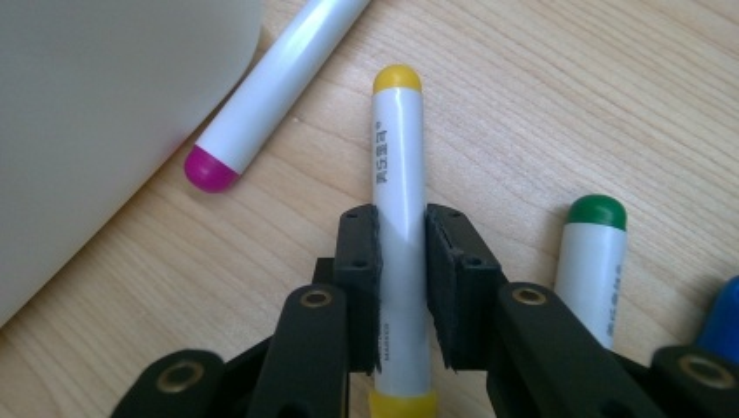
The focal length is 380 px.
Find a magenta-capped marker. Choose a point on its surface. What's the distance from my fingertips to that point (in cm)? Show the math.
Where the fingertips would meet: pixel (399, 231), depth ≈ 11.2 cm
Magenta-capped marker: pixel (262, 96), depth ≈ 10.7 cm
Ahead = object depth - fingertip depth = 10.7 - 11.2 = -0.5 cm
Right of the fingertips ≈ -3.9 cm
Down from the fingertips ≈ -3.8 cm
Total distance = √(ahead² + right² + down²) = √((-0.5)² + (-3.9)² + (-3.8)²) = 5.5 cm
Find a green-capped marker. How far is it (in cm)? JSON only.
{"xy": [589, 253], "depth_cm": 9.7}
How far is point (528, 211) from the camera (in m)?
0.11
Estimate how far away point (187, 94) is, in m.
0.10
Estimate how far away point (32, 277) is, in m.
0.10
